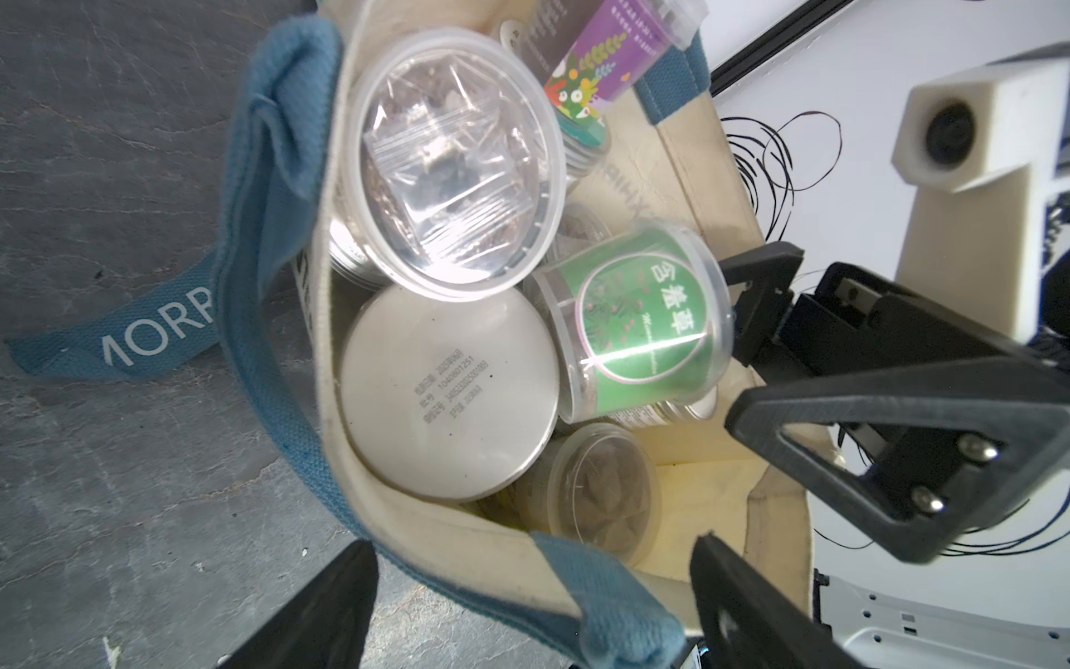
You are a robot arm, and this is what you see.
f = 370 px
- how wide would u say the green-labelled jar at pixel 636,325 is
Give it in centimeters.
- 7.4cm.
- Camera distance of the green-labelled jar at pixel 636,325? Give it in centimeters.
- 15.4cm.
